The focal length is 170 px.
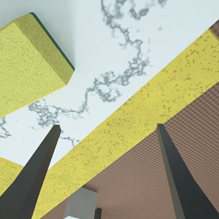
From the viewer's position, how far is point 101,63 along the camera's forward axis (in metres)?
0.21

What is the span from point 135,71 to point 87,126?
121 mm

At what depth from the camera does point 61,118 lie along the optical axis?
274mm

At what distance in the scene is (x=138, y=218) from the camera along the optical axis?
2178mm

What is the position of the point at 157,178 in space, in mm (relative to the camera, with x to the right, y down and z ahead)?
(446, 640, 1549)

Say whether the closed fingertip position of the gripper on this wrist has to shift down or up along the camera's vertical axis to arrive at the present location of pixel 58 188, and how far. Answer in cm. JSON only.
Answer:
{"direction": "down", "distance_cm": 17.5}

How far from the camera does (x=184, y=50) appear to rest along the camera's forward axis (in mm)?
193

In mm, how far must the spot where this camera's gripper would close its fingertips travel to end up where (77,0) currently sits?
129

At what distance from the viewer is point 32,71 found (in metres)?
0.18

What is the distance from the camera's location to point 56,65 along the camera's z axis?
18.2cm

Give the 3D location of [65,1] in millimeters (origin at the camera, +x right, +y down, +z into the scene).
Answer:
(-43, -108, 172)

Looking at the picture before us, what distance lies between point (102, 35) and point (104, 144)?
18.7cm

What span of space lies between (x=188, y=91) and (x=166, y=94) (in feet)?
0.10

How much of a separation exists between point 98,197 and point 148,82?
1914mm

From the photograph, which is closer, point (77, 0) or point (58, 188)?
point (77, 0)

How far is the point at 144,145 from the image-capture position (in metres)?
1.27

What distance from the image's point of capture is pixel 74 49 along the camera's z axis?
202 millimetres

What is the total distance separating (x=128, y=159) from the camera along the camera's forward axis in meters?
1.39

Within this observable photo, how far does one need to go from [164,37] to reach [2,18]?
0.572ft

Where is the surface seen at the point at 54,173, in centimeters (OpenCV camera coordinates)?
(-11.9, 13.8, 37.7)

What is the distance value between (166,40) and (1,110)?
21.3 cm
